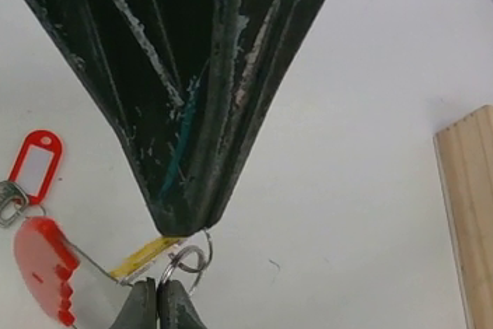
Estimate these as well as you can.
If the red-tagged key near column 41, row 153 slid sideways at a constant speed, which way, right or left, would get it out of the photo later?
right
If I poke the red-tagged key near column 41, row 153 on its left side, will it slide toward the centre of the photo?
yes
